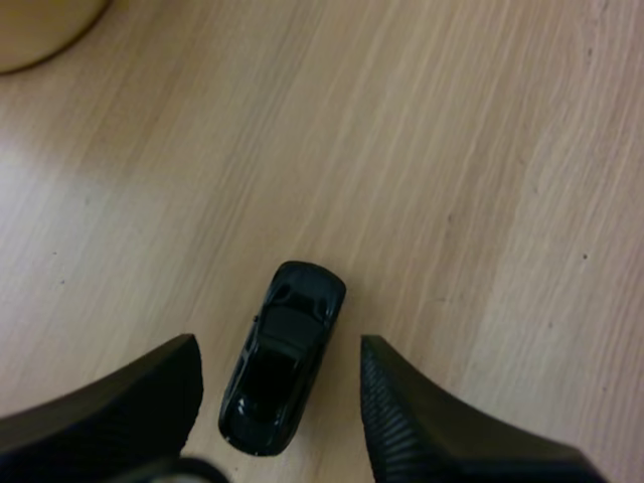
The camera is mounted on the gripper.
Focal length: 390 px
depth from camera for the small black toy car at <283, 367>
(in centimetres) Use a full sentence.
The range from the camera to the small black toy car at <283, 367> is 13.6 cm.
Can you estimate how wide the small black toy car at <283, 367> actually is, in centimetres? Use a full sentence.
A grasp on the small black toy car at <283, 367> requires a jaw opening of about 2.8 cm.
